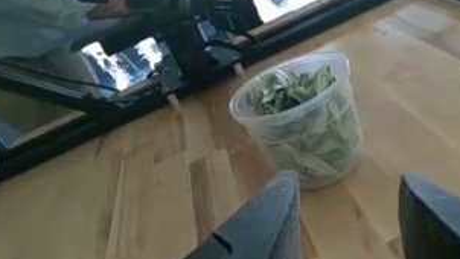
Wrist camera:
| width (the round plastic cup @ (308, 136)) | 8 centimetres. |
